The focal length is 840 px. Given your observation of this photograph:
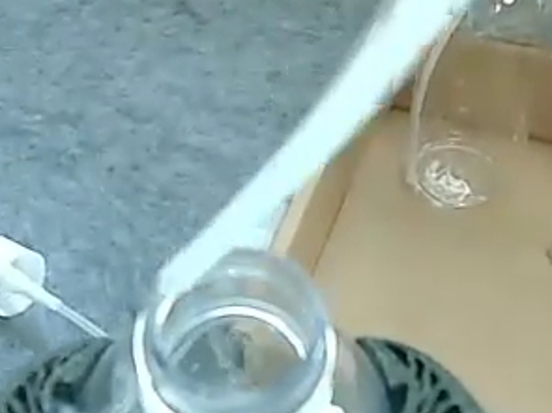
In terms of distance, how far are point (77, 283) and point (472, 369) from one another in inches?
5.30

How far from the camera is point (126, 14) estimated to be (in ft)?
1.295

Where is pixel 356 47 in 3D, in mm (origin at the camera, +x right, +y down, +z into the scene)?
(36, -71, 377)

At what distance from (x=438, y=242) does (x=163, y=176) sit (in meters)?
0.107

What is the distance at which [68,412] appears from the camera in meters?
0.104

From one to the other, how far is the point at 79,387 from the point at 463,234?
0.215 metres

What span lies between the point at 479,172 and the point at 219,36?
0.137 m

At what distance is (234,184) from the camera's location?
0.322m

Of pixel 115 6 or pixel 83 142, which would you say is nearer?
pixel 83 142

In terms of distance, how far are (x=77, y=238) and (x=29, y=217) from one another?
0.022 meters

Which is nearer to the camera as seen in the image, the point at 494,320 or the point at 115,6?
the point at 494,320

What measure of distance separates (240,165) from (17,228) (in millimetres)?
86

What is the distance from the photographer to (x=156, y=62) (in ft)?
1.213

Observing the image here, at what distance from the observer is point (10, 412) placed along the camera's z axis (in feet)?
0.330

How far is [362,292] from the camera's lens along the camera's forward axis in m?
0.285

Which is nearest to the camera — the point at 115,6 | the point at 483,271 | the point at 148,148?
the point at 483,271

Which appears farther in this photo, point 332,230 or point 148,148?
point 148,148

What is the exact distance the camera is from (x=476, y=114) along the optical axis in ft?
0.980

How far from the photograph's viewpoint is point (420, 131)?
1.025 ft

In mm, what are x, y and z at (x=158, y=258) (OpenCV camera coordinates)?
(-42, 19, 297)

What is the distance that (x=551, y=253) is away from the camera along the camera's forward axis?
29.5cm

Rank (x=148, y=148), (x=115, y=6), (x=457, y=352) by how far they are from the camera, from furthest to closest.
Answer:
(x=115, y=6)
(x=148, y=148)
(x=457, y=352)

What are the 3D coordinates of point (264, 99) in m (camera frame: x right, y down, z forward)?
(-0.005, -0.045, 0.353)
